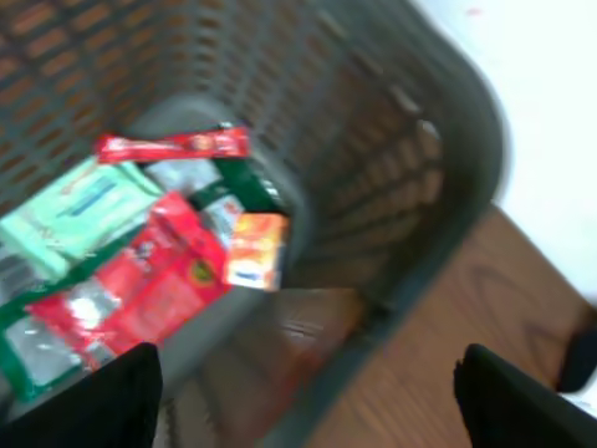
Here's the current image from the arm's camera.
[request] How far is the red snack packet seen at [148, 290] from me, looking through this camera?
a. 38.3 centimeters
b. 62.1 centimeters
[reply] a
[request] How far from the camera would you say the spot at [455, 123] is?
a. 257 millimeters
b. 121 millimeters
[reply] a
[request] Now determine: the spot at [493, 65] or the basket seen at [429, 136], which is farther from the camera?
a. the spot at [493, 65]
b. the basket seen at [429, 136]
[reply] a
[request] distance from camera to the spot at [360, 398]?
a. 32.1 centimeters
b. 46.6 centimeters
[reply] b
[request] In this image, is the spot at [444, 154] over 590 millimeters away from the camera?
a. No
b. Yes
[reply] a
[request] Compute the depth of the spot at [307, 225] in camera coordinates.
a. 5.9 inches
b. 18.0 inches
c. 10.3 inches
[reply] b
